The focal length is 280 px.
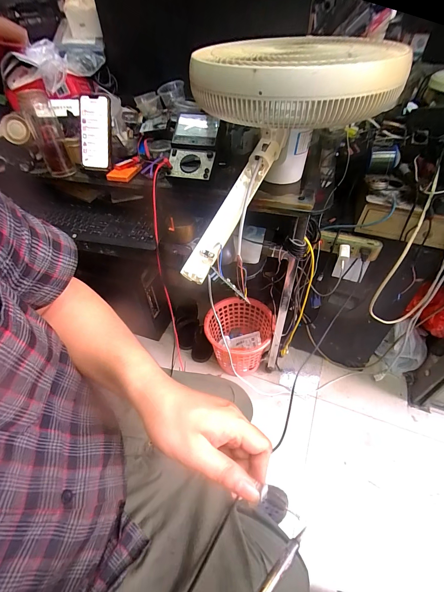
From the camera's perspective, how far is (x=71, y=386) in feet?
1.086

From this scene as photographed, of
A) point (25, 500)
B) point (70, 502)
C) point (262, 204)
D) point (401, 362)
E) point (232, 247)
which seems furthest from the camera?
point (401, 362)

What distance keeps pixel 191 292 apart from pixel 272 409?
62.2 centimetres

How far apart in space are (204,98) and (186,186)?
193 millimetres

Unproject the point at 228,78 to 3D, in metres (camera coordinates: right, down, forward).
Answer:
(0.012, -0.379, 0.488)

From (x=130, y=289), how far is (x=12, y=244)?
32.95 inches

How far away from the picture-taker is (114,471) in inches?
13.44

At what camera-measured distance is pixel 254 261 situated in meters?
0.682

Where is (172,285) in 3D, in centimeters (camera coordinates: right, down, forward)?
(-23.5, -5.0, 132.4)

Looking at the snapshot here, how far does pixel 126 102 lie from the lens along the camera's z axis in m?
0.873

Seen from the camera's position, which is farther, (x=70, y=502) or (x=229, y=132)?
(x=229, y=132)

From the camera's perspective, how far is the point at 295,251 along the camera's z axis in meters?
0.697

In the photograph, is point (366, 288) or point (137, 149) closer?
point (137, 149)

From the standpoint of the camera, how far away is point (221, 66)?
45.5 centimetres

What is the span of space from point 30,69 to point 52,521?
1.003 m

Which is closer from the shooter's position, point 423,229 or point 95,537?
point 95,537

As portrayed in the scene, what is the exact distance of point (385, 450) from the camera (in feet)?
3.350

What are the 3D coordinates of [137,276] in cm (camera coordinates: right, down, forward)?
(-30.5, -7.0, 100.9)

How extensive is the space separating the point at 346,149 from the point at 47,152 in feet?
2.746

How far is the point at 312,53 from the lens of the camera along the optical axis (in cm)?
54.9

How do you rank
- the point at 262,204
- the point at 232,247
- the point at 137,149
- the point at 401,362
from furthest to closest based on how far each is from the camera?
the point at 401,362, the point at 137,149, the point at 232,247, the point at 262,204

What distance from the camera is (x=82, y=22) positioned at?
30.44 inches

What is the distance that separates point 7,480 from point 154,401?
136mm
